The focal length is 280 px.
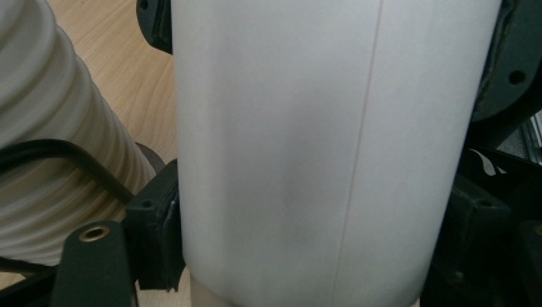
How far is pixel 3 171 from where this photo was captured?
8.4 centimetres

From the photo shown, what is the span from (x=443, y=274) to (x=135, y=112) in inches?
9.95

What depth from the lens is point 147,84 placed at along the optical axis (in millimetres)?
267

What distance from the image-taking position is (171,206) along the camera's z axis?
0.073m

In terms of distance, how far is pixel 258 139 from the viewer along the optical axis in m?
0.053

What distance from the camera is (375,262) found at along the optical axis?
60 millimetres

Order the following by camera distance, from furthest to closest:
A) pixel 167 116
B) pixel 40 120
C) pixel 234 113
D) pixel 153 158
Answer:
pixel 167 116
pixel 153 158
pixel 40 120
pixel 234 113

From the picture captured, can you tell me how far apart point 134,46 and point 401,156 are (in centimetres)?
31.2

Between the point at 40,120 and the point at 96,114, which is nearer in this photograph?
the point at 40,120

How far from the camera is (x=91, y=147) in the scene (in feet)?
0.388

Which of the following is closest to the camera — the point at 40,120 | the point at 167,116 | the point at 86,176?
the point at 40,120

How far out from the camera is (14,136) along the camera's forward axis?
86mm

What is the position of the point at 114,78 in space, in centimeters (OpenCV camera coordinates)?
(-15.0, -7.2, 26.7)

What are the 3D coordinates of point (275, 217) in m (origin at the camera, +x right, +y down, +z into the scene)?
(0.001, 0.013, 0.057)

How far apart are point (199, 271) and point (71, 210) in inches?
3.44

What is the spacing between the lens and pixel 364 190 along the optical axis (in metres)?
0.055

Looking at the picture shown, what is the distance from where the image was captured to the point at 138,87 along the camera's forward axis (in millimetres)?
264

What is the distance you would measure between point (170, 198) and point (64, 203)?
2.94 inches

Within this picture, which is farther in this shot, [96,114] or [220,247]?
[96,114]

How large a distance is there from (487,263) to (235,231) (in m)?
0.062

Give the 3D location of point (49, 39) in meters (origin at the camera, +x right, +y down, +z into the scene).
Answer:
(-0.073, -0.037, 0.091)

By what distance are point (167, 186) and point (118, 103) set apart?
0.709 feet
